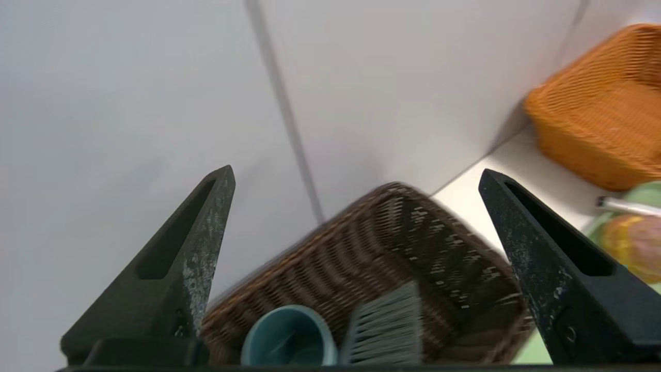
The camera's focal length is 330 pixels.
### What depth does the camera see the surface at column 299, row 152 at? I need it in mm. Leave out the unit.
272

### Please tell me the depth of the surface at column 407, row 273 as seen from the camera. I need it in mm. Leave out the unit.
408

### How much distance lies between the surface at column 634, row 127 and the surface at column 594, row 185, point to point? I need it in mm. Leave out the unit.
132

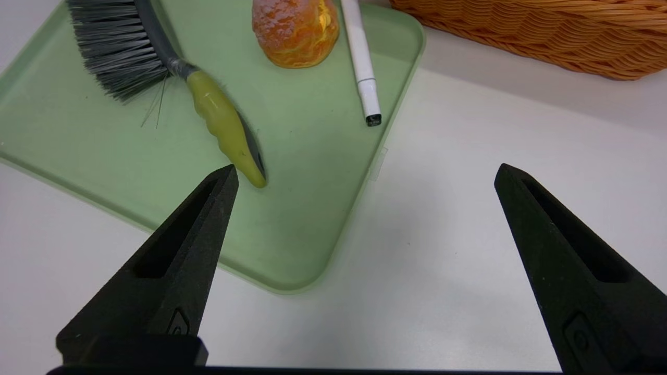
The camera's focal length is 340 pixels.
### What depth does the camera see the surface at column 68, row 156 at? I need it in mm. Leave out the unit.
309

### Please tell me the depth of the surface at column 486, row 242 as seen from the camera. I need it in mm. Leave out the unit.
248

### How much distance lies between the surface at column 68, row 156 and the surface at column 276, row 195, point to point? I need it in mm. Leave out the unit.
204

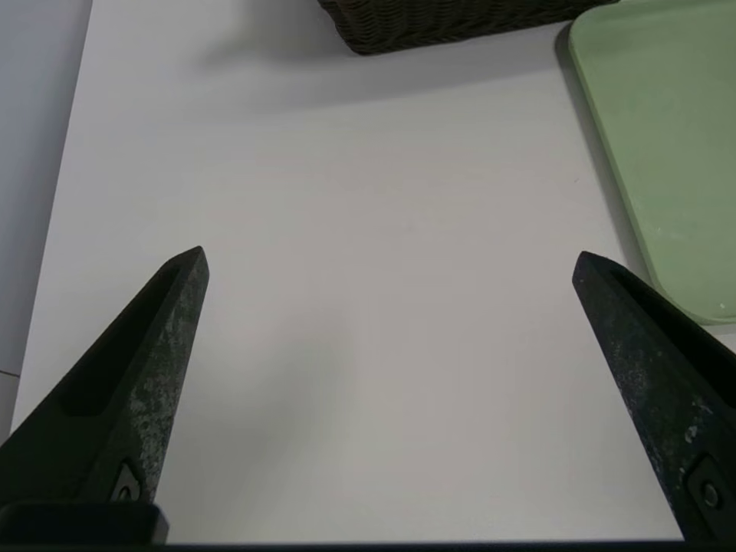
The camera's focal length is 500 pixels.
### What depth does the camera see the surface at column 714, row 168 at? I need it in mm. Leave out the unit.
342

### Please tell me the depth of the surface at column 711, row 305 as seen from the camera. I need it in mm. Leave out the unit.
306

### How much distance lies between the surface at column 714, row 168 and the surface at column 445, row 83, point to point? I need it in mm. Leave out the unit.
201

